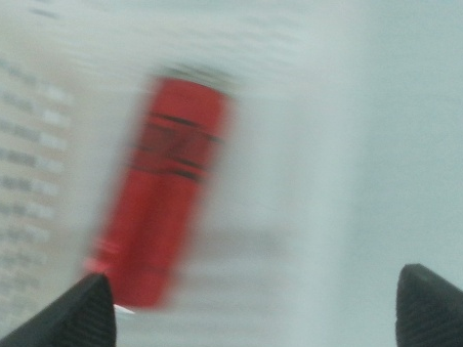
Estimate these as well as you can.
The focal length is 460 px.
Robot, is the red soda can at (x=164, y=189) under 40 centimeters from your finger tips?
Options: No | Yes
Yes
